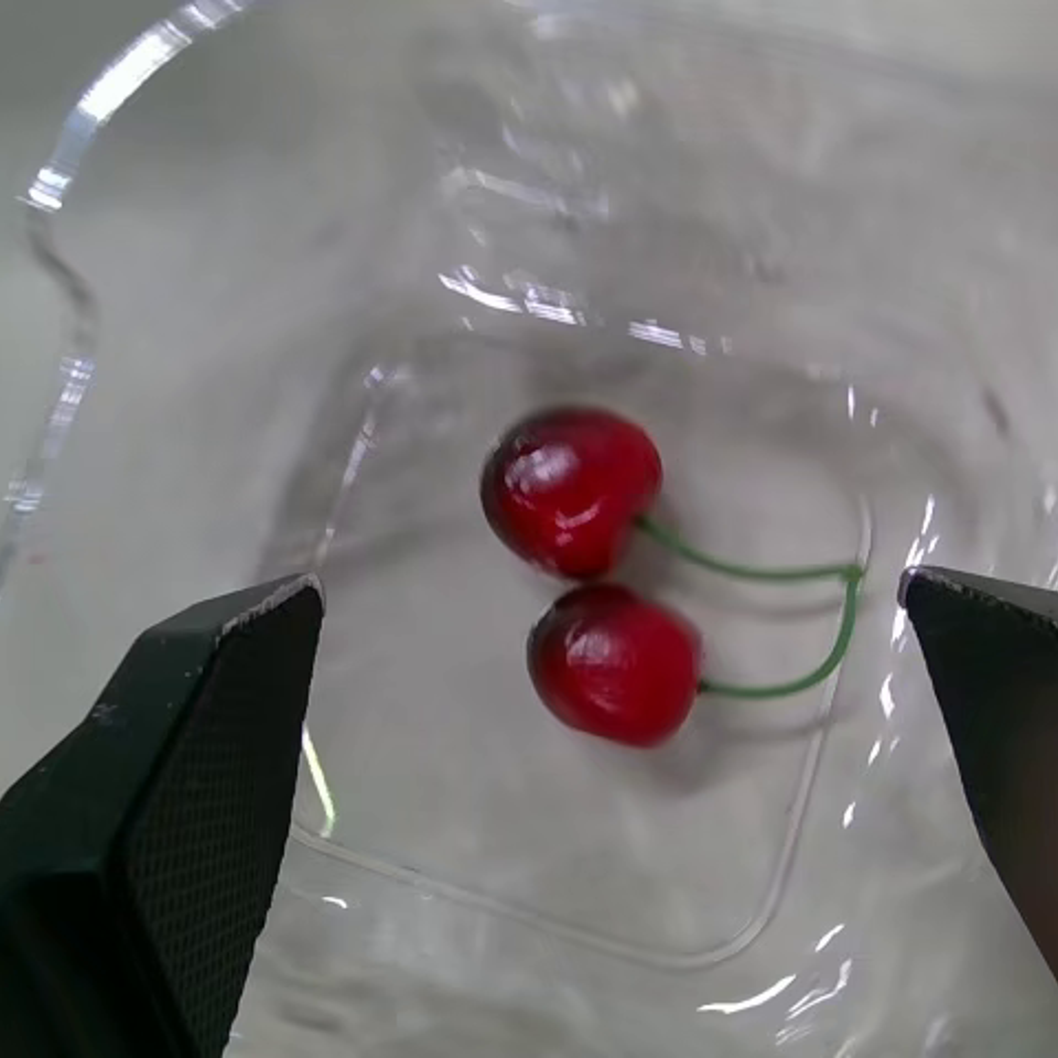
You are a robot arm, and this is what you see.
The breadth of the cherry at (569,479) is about 28 mm.
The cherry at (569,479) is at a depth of 150 mm.
